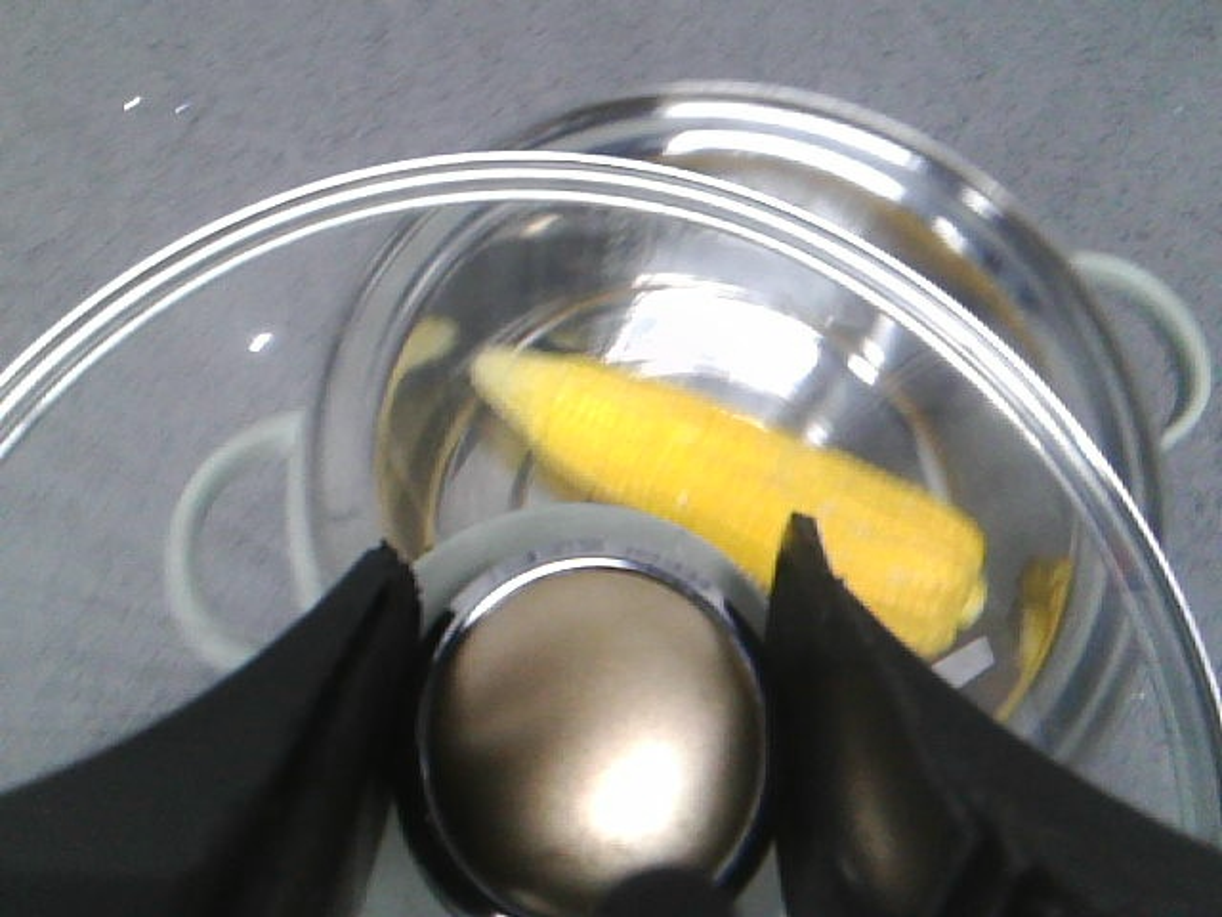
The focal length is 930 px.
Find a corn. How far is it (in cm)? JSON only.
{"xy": [646, 444], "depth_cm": 30.5}
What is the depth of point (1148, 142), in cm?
50.0
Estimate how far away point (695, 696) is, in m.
0.103
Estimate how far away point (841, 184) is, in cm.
31.7
